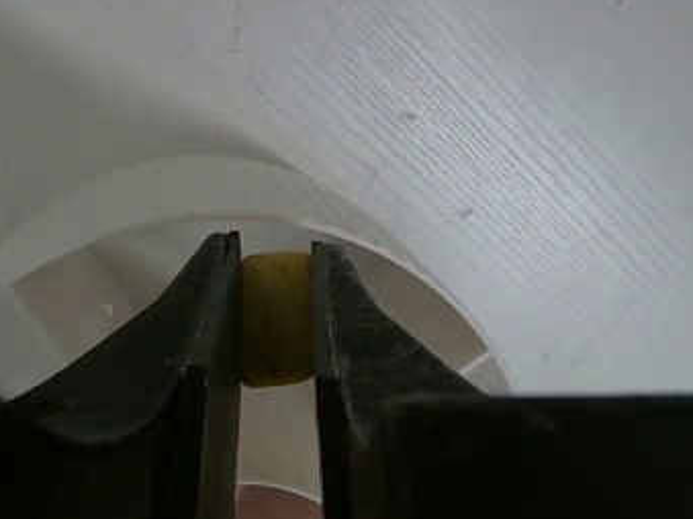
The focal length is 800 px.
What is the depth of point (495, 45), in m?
0.261
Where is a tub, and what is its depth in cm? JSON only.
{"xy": [66, 229], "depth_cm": 24.3}
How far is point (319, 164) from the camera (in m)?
0.258
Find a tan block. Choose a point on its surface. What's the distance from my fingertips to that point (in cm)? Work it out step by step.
Where the fingertips would meet: pixel (283, 256), depth ≈ 14.9 cm
Tan block: pixel (272, 317), depth ≈ 13.0 cm
Ahead = object depth - fingertip depth = 13.0 - 14.9 = -1.9 cm
Right of the fingertips ≈ -0.1 cm
Down from the fingertips ≈ 0.8 cm
Total distance = √(ahead² + right² + down²) = √((-1.9)² + (-0.1)² + 0.8²) = 2.1 cm
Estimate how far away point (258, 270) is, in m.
0.133
